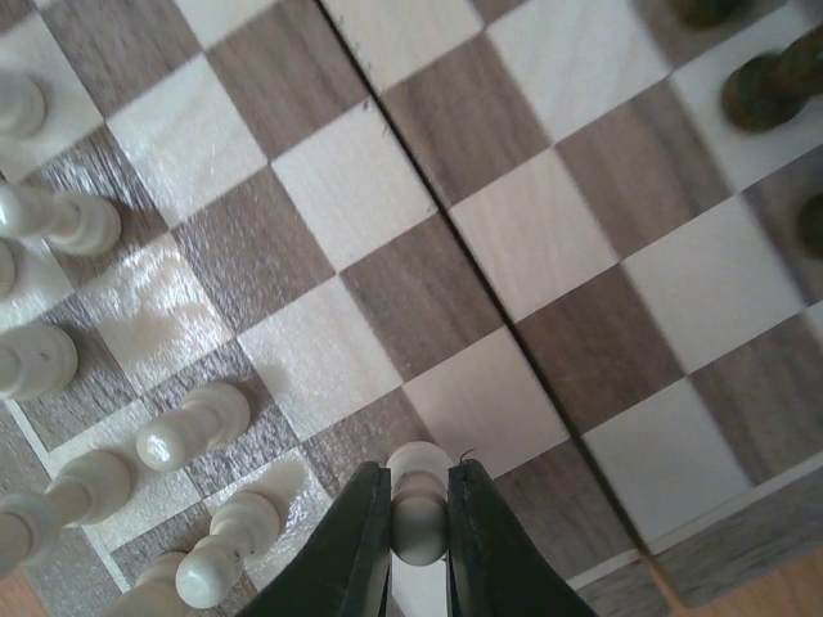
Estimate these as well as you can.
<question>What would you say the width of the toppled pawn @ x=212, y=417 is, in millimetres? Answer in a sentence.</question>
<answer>To grasp the toppled pawn @ x=212, y=417, the gripper must open about 11 millimetres.</answer>
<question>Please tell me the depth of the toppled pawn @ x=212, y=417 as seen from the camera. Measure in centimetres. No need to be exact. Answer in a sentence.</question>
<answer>Seen from the camera, the toppled pawn @ x=212, y=417 lies at a depth of 11 centimetres.</answer>
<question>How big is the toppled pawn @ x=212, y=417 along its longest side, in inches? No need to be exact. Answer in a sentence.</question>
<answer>The actual length of the toppled pawn @ x=212, y=417 is close to 1 inch.</answer>
